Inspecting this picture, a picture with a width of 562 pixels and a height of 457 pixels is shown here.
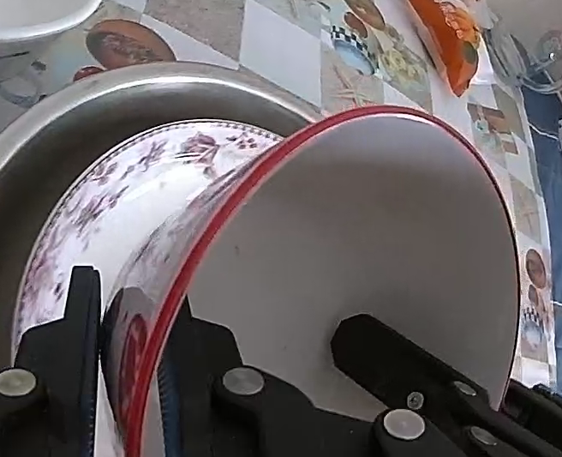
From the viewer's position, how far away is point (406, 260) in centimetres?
15.7

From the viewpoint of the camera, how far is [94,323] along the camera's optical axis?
0.314ft

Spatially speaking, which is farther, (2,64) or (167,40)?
(167,40)

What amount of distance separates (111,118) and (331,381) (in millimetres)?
119

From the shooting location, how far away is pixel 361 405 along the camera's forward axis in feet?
0.57

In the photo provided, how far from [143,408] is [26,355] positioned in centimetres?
2.3

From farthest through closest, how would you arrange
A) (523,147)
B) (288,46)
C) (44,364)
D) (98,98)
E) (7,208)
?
(523,147), (288,46), (98,98), (7,208), (44,364)

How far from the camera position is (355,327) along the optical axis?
0.531 ft

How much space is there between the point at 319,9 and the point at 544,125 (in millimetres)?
422

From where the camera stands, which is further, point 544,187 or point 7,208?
point 544,187

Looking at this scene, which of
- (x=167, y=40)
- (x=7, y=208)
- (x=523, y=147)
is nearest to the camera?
(x=7, y=208)

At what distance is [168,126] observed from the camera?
19.1 cm

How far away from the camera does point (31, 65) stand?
22.3 cm

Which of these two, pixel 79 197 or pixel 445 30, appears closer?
pixel 79 197

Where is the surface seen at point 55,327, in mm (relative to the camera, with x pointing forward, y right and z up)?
(91, -41, -20)

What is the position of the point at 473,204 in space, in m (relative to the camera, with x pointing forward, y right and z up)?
(0.141, 0.055, 0.005)

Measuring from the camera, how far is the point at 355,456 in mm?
79

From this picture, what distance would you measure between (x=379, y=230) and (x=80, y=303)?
3.56 inches

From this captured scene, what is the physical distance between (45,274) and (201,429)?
0.10m

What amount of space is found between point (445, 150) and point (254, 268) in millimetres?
63

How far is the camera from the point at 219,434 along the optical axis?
3.08 inches

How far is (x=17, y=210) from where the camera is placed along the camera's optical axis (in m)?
0.15

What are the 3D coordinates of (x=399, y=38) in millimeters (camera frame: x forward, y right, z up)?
(453, 116, 166)
